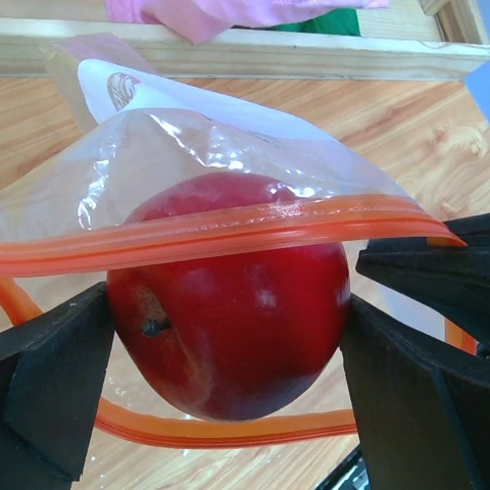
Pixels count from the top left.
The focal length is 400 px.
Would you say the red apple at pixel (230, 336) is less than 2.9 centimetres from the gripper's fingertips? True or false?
False.
